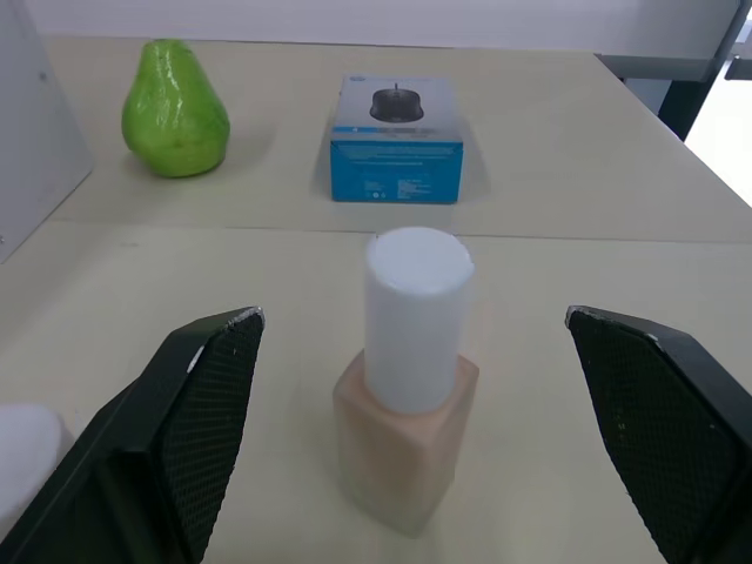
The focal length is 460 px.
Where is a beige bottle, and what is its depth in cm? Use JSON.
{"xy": [403, 396], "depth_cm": 11.9}
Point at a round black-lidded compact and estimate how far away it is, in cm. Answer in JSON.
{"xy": [395, 105], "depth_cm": 31.4}
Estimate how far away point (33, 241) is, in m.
0.272
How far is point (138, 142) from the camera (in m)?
0.296
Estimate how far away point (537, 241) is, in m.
0.281
